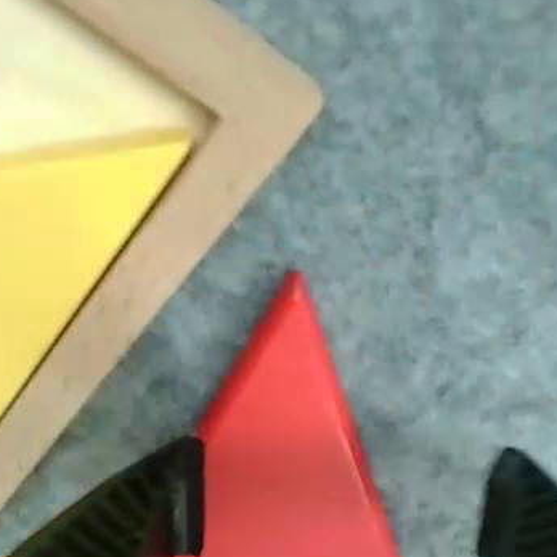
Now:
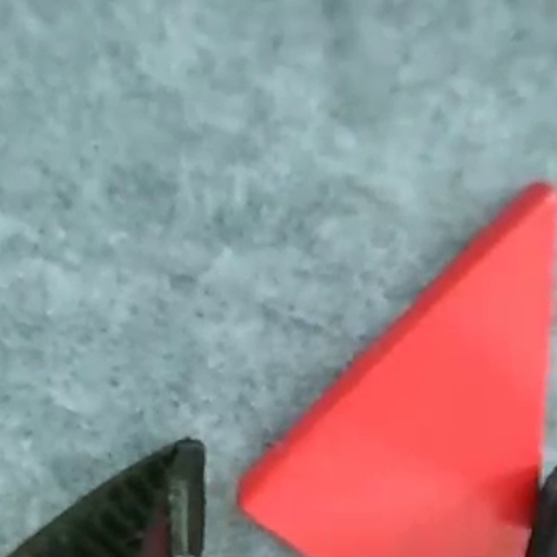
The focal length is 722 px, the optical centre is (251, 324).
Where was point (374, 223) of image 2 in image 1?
out of view
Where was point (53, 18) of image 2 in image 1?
[375, 213]
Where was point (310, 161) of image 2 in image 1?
[536, 379]
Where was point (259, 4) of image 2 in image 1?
out of view
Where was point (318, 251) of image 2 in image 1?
[507, 440]
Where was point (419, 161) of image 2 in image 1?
out of view
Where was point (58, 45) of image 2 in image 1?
[369, 234]
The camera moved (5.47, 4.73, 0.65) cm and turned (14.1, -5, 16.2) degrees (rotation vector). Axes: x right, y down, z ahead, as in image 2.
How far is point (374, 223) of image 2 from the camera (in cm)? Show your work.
In image 1: out of view, so can't triangulate
Depth by eye ≈ 11.1 cm
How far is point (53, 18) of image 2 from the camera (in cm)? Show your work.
In image 1: (375, 213)
Lens distortion: small
With the camera's turn undone = (375, 213) rotated by (-14.1, 5, -16.2) degrees = (427, 350)
Parallax in x = 427 − 53 = 374 px
Pixels from centre = 427 − 251 = 176 px
Depth = (focal length × move right − pixels from centre × move ahead) ÷ parallax = (722 × 5.47 − 176 × 0.65) ÷ 374 = (3949.34 − 114.4) ÷ 374 = 3834.94 ÷ 374 = 10.3 cm
